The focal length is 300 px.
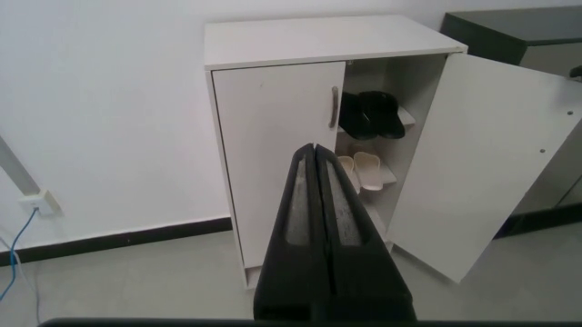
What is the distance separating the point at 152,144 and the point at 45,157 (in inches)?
10.64

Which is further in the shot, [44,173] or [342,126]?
[44,173]

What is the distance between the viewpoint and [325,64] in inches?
19.87

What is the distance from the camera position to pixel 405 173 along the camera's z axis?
800mm

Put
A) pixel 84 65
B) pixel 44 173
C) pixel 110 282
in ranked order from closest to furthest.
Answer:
pixel 84 65 → pixel 44 173 → pixel 110 282

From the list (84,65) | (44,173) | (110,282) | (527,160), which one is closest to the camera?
(527,160)

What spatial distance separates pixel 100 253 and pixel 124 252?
0.262 feet

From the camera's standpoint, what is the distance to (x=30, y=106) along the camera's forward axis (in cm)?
70.1

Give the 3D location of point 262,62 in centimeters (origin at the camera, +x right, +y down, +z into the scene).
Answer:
(-4.3, -16.6, 47.4)

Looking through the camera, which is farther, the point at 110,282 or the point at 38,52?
the point at 110,282

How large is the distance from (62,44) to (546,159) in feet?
3.236

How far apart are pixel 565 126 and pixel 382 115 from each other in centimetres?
33.1

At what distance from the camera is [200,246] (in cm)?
105.8

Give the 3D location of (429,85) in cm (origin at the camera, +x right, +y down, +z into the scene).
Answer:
(30.5, -17.7, 65.1)

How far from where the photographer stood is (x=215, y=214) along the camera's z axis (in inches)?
42.05

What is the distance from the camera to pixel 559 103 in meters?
0.487

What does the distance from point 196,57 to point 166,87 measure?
0.112 m

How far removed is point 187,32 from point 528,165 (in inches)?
29.66

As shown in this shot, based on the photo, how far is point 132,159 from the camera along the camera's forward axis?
0.850 m

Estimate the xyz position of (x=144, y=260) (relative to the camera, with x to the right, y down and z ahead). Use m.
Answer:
(-0.495, 0.318, 1.018)

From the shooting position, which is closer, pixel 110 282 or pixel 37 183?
pixel 37 183

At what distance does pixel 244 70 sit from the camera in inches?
18.77

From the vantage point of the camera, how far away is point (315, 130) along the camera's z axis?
58.9 cm
